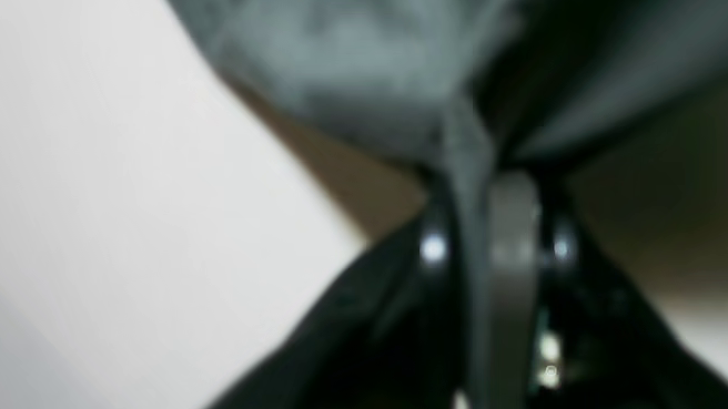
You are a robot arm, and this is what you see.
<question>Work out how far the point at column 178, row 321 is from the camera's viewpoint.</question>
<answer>roughly 20.7 centimeters</answer>
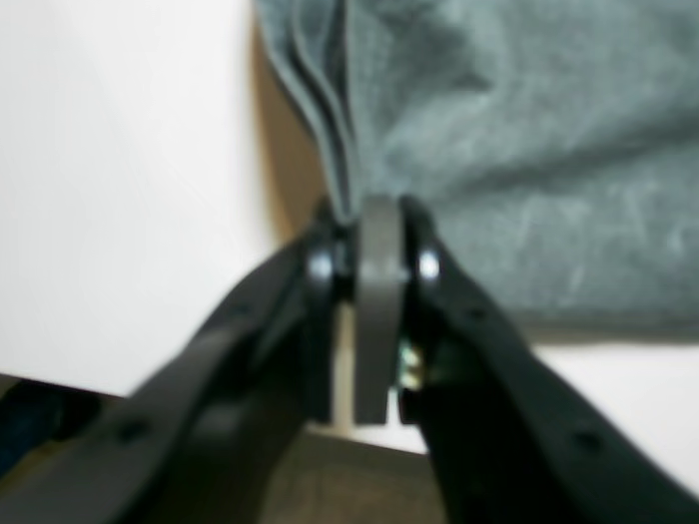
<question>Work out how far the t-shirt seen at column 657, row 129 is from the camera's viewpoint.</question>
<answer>roughly 12.5 centimeters</answer>
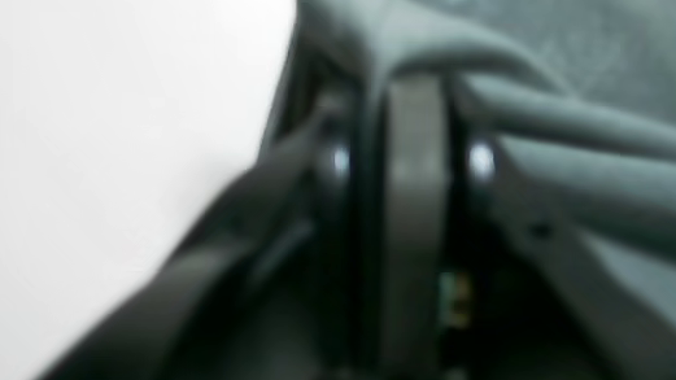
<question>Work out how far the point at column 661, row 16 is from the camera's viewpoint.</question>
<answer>roughly 17.4 centimeters</answer>
